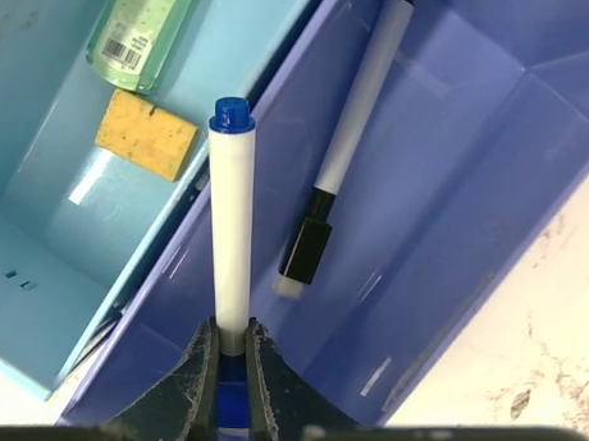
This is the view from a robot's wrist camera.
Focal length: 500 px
The image puts the blue bin at pixel (x=523, y=69) at a depth of seventeen centimetres.
In the photo, the blue bin at pixel (x=523, y=69) is found to the right of the gripper.
